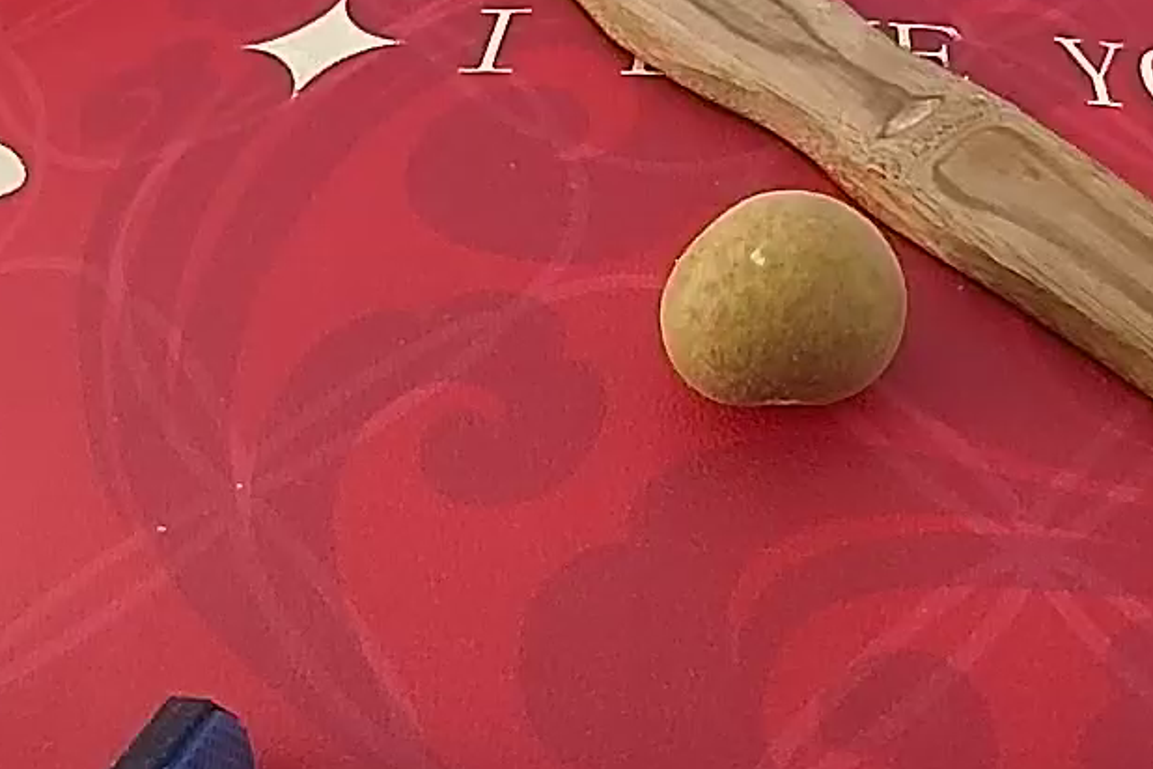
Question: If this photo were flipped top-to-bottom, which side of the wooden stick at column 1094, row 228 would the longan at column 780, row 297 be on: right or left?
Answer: left

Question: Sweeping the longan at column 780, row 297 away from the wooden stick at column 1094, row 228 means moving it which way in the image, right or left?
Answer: left

